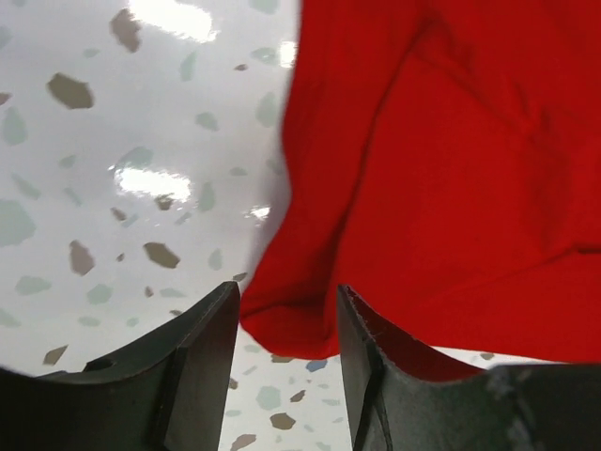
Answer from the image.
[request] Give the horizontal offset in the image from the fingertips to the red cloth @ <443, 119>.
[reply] 86mm right
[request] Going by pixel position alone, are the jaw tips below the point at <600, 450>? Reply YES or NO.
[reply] NO
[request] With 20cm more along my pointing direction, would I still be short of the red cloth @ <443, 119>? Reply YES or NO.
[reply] NO
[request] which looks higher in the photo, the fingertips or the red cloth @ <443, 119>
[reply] the red cloth @ <443, 119>
